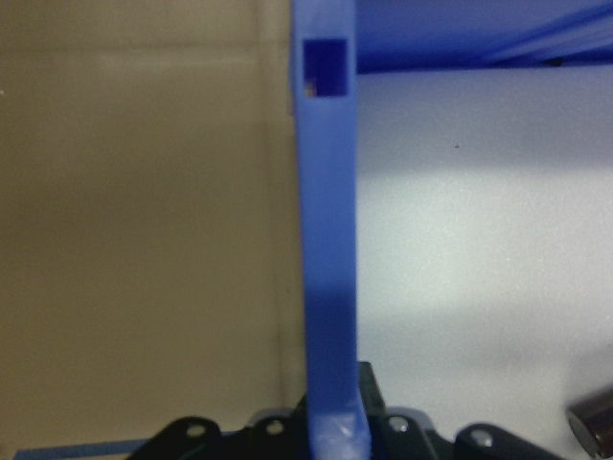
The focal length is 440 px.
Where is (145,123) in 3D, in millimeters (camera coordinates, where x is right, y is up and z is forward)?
(-94, 61, 253)

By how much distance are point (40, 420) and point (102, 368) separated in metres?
0.055

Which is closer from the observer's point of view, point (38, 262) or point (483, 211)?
point (483, 211)

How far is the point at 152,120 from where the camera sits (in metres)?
0.253

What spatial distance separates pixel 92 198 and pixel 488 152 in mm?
215

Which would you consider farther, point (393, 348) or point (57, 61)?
point (57, 61)

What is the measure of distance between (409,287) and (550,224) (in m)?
0.069

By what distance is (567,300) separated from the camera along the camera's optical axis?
8.21 inches

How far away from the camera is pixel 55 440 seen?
28.7cm

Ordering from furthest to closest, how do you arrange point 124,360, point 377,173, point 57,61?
point 124,360, point 57,61, point 377,173

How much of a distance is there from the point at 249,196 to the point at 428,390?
5.73 inches

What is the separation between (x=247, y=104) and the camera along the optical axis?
10.11 inches

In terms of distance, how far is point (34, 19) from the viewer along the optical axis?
0.780ft

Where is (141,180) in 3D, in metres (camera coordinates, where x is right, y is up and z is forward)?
(-0.099, 0.028, 0.258)

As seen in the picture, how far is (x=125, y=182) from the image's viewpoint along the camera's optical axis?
258 mm

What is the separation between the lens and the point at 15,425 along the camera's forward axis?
284mm

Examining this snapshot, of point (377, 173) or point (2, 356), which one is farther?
point (2, 356)

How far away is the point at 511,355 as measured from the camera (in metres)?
0.214

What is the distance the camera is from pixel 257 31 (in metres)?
0.250

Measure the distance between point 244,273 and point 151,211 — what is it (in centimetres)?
6.7

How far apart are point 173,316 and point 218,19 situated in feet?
0.584

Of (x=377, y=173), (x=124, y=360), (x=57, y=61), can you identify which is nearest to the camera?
(x=377, y=173)

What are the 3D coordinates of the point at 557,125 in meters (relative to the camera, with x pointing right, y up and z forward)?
(0.106, 0.045, 0.190)
